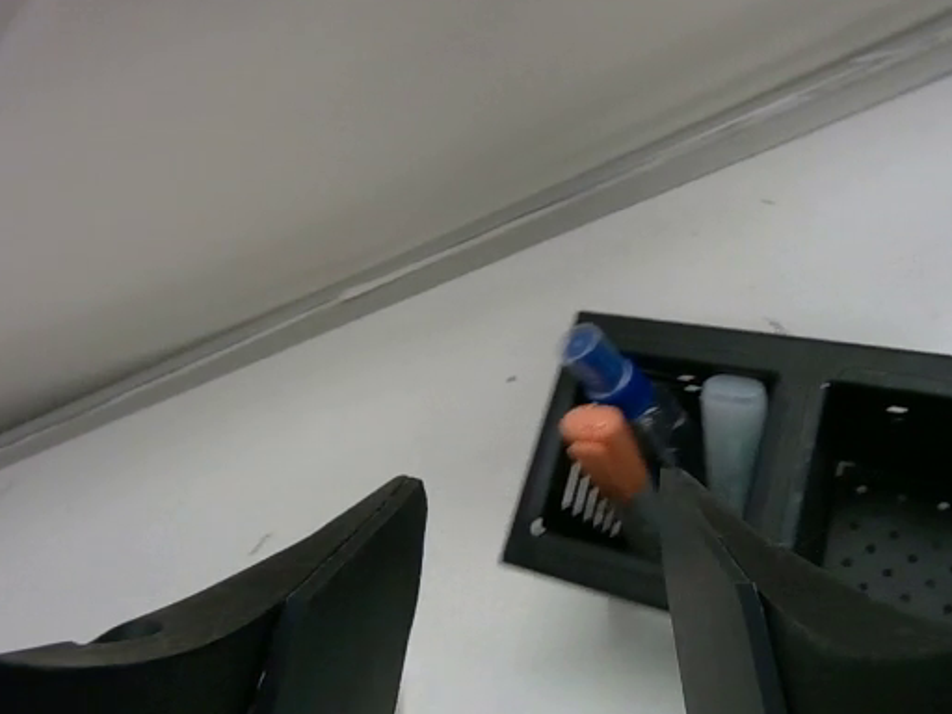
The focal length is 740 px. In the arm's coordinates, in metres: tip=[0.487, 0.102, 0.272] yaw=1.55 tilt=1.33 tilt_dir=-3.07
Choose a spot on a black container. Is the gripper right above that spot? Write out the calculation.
Black container: at (941, 480)
Going straight down, the gripper lands at: (742, 634)
Error right in the image ~ 0.098 m
Error up in the image ~ 0.055 m
Image right, in the arm's axes = (cos(yaw), sin(yaw)) = (cos(1.55), sin(1.55)) = (0.021, 1.000)
Image up, in the arm's axes = (-sin(yaw), cos(yaw)) = (-1.000, 0.021)
Move = error right * image right + error up * image up = 0.098 * (0.021, 1.000) + 0.055 * (-1.000, 0.021) = (-0.053, 0.099) m
Goal = tip + move = (0.487, 0.102) + (-0.053, 0.099) = (0.434, 0.201) m
Length of the move = sqrt((-0.053)**2 + 0.099**2) = 0.112 m
Lined up (within 0.02 m)? 0.112 >= 0.02, so no
